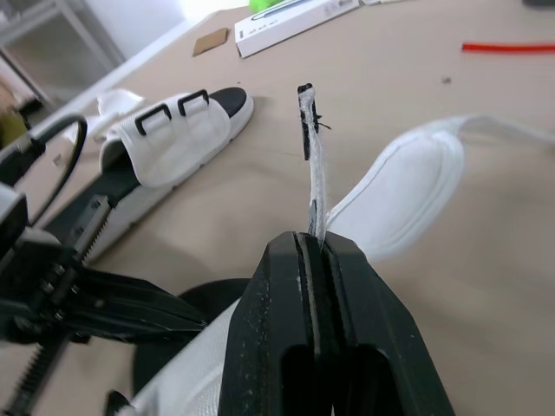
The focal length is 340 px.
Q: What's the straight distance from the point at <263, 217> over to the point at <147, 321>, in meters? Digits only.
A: 0.115
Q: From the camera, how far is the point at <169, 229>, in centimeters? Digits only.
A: 28.5
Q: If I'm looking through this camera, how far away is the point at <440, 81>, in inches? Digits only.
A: 11.1
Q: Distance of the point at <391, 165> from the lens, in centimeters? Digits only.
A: 14.2
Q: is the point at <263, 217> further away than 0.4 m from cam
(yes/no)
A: No.
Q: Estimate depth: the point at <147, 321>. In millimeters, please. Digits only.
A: 163
